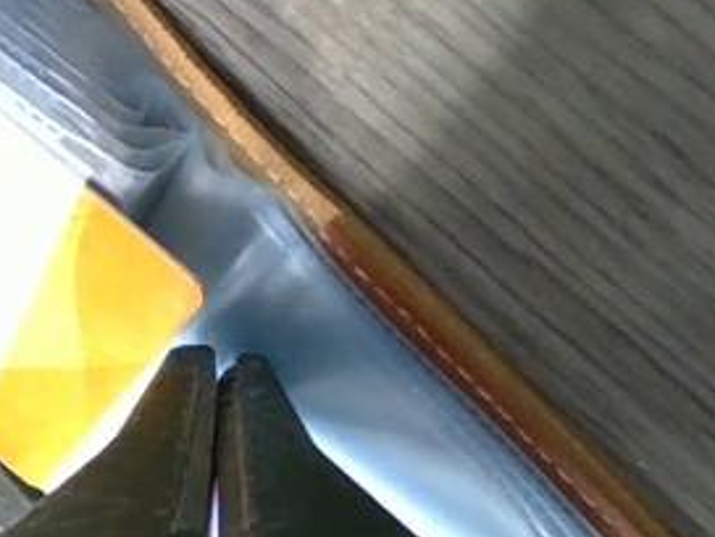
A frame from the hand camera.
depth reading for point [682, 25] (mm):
91
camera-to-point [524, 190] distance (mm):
110
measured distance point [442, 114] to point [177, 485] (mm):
43
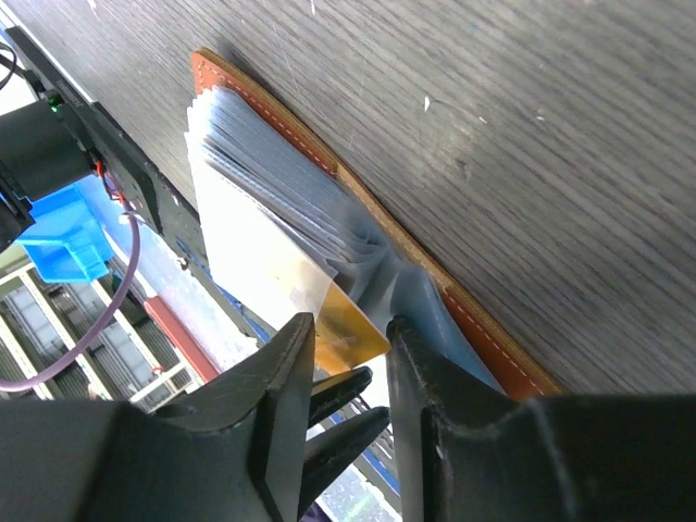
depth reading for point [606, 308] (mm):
86
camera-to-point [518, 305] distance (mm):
105
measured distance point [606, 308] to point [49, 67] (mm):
414
